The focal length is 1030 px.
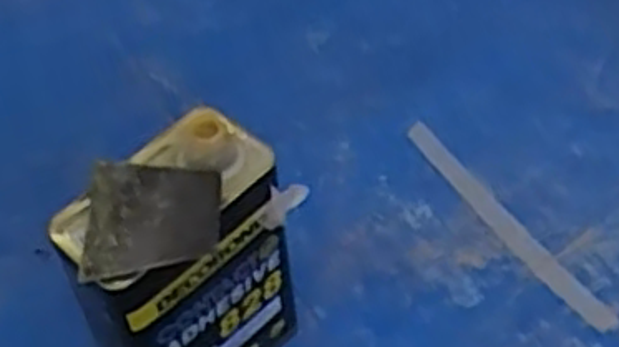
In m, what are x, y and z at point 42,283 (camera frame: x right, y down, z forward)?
(-0.266, 0.109, 1.021)

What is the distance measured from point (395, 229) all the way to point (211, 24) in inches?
13.36

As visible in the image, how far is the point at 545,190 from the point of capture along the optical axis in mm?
1052

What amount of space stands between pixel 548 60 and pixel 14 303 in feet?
2.11

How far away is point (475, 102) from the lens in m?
1.14

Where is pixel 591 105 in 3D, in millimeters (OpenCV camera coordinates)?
(304, -73, 1124)

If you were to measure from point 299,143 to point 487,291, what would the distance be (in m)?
0.24

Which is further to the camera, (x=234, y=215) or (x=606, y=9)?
(x=606, y=9)

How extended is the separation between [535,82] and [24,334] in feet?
2.00

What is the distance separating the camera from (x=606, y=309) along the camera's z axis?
0.95 meters

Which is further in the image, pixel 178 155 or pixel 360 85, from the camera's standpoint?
pixel 360 85

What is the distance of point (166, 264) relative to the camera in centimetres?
71.5

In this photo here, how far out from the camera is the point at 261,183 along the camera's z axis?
2.544ft

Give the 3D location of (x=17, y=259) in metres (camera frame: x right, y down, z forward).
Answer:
(-0.299, 0.088, 1.049)

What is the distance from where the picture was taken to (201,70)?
48.80 inches

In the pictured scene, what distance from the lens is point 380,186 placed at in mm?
1059

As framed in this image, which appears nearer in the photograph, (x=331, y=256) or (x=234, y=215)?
(x=234, y=215)

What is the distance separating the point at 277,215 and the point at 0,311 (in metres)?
0.39

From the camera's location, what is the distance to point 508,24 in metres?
1.25

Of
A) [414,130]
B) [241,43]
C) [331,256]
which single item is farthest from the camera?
[241,43]

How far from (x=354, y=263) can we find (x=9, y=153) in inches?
15.72

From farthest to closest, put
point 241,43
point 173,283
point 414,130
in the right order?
point 241,43 > point 414,130 > point 173,283

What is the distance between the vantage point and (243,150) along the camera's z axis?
30.69 inches
